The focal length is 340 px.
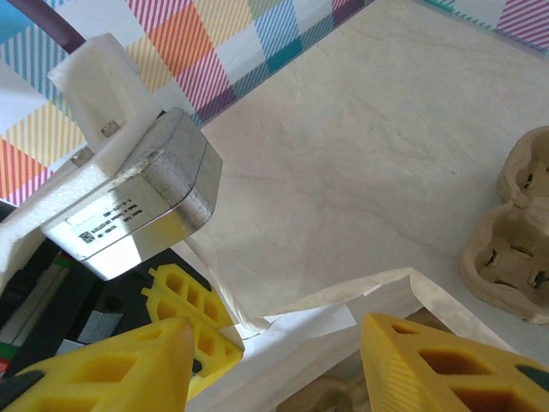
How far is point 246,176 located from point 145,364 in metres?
0.486

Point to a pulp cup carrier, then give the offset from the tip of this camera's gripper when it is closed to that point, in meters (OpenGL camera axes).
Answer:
(514, 240), offset (0.269, -0.002, -0.278)

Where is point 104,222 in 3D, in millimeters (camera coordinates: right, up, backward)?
(-48, -5, -97)

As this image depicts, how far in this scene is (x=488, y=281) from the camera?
337mm

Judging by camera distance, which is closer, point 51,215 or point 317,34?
point 51,215

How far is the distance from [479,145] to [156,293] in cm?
49.1

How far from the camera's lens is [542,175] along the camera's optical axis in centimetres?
39.5

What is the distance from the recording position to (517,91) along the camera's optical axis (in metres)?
0.492

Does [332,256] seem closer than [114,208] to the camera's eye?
No

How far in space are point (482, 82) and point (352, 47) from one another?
0.741 feet

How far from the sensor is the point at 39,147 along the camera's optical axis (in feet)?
1.722

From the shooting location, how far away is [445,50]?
22.00 inches

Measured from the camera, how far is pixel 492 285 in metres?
0.335

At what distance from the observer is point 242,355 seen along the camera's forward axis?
0.161 m

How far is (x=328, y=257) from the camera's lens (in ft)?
1.485

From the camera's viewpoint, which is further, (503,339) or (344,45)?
(344,45)

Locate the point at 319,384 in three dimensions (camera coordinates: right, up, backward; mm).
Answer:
(54, -197, -371)

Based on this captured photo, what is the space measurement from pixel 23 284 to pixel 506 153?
1.769 feet
